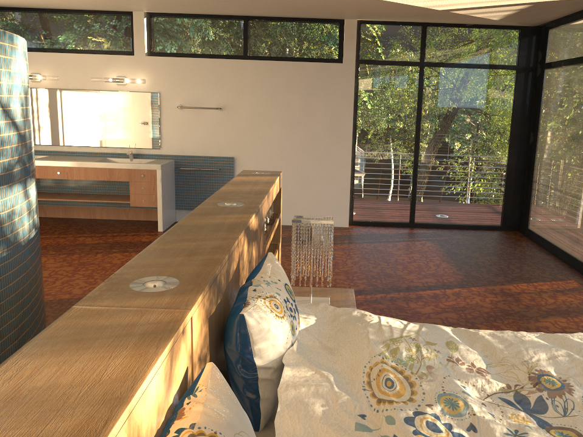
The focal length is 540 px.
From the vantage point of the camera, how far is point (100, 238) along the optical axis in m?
5.94

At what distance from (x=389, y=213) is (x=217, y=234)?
476 centimetres

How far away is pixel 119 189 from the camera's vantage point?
676 centimetres

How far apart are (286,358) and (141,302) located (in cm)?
53

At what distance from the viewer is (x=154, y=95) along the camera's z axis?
648 centimetres

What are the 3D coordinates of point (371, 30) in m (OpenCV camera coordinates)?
(0.94, -2.22, 6.28)

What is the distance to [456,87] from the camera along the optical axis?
6.35 m

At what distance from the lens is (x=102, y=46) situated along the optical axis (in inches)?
256

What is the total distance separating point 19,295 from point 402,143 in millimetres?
5147

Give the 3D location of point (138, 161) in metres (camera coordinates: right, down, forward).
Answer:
(-1.83, -0.68, 6.61)

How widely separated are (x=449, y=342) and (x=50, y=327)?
4.54 ft

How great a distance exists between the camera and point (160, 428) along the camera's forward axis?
1.19 m

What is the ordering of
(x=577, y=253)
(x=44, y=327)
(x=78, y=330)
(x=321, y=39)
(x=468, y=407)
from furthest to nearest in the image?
1. (x=321, y=39)
2. (x=577, y=253)
3. (x=44, y=327)
4. (x=468, y=407)
5. (x=78, y=330)

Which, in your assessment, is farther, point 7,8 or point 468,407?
point 7,8

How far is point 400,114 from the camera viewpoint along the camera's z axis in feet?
21.2

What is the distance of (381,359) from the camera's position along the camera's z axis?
5.84 ft

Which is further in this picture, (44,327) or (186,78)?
(186,78)

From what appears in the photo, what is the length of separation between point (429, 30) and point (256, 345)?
18.1ft

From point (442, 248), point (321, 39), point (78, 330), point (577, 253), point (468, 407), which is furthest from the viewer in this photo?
point (321, 39)

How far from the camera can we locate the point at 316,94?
20.9ft

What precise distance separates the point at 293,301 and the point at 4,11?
6.21 m

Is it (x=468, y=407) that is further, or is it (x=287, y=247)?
(x=287, y=247)

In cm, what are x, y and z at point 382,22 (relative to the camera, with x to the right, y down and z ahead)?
(108, -231, 625)
